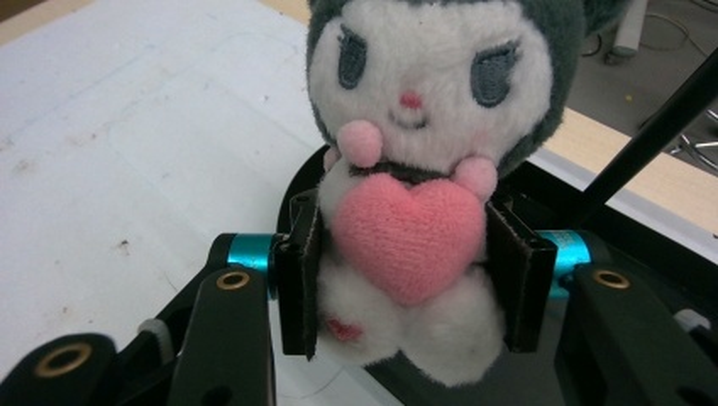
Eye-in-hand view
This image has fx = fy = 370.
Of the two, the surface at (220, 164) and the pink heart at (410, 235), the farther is the surface at (220, 164).
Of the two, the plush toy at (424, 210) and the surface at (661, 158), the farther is the surface at (661, 158).
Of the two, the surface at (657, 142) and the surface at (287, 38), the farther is the surface at (287, 38).
